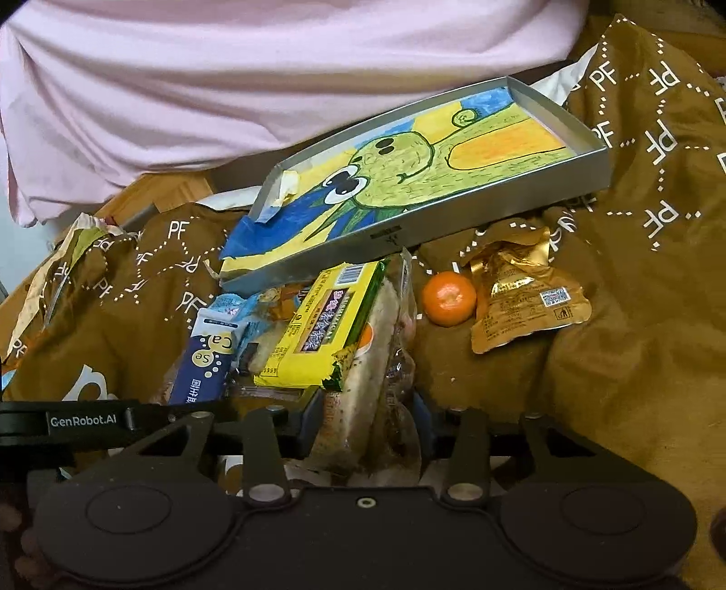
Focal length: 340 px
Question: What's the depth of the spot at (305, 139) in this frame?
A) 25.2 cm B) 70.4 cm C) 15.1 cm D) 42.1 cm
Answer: D

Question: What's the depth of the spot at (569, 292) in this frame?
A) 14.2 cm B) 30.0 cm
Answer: A

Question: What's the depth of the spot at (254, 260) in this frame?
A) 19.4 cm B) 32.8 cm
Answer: B

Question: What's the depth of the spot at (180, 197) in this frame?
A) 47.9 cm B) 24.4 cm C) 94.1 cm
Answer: A

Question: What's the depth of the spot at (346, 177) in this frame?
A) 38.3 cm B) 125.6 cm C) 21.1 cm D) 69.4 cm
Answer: A

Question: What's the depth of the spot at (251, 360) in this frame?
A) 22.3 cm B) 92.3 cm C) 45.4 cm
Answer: A

